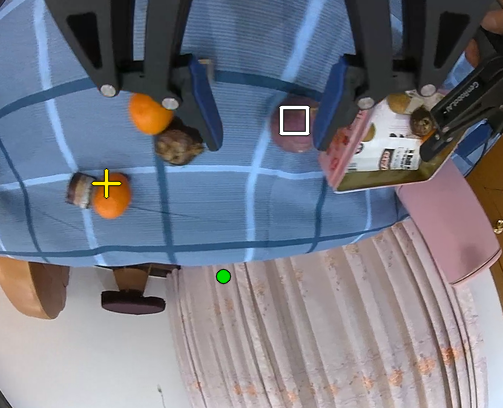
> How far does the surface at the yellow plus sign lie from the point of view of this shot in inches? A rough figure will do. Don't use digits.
Seven inches.
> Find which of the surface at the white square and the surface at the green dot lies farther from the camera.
The surface at the green dot.
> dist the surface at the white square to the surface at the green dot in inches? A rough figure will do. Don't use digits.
Sixty-five inches.
